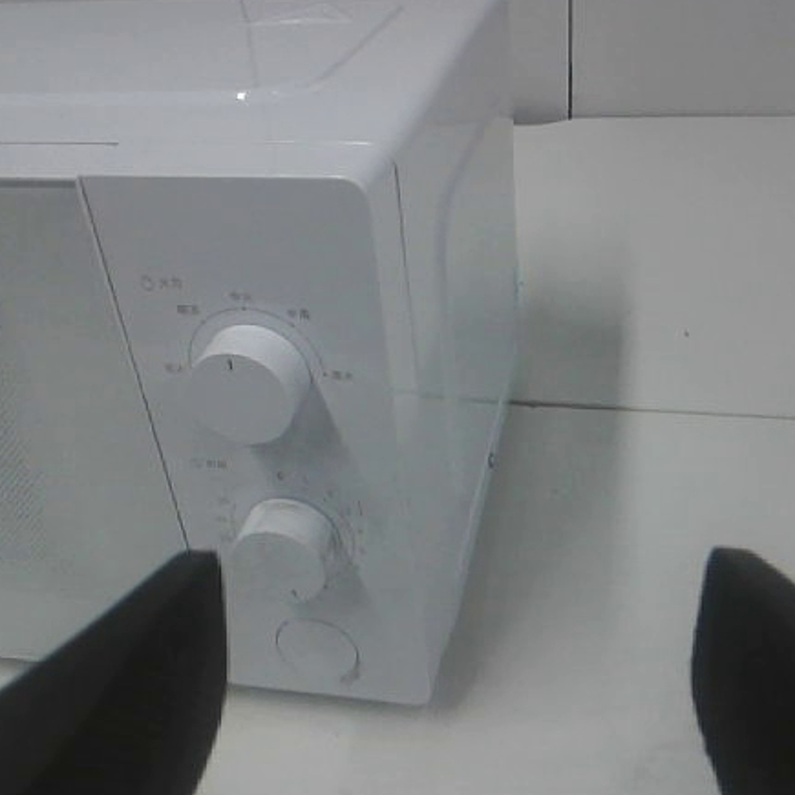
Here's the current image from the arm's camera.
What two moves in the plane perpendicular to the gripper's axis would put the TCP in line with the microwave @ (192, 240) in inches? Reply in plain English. That's 3.1 inches left and 0.4 inches up.
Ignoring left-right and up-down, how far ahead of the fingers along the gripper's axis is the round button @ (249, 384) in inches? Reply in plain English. 6.9 inches forward.
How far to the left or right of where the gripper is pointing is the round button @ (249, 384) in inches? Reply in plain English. Best guess: 2.5 inches left.
